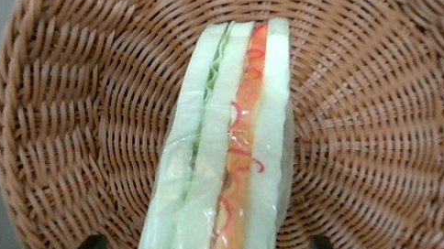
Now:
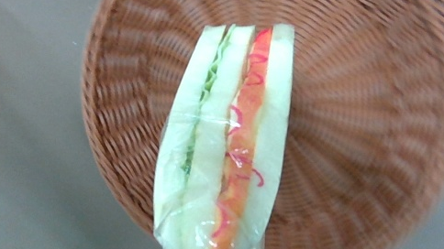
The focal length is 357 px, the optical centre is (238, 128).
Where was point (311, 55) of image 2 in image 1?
[336, 84]
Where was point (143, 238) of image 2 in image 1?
out of view
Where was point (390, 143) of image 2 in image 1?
[433, 211]
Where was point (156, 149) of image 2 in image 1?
[105, 196]
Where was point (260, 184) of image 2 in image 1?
moved
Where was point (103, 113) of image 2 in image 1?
[24, 148]
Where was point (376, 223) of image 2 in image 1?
out of view
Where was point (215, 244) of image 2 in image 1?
moved
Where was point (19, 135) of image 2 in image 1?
out of view
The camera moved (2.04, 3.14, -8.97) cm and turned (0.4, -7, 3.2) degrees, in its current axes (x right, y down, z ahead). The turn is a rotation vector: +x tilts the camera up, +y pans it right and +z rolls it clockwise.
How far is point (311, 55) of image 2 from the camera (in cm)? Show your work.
Same point in image 1: (336, 84)
Lens distortion: small
With the camera's turn undone = (336, 84) rotated by (-0.4, 7, -3.2) degrees = (382, 78)
Shift in x = 382 - 311 = 71 px
Pixels from centre = 382 - 238 = 144 px
Depth = (focal length * move right - pixels from centre * move ahead) / shift = (357 * 2.04 - 144 * (-8.97)) / 71 = (728.28 - (-1291.68)) / 71 = 2019.96 / 71 = 28.5 cm
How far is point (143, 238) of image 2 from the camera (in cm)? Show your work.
Same point in image 1: out of view, so can't triangulate
Depth ≈ 37.3 cm
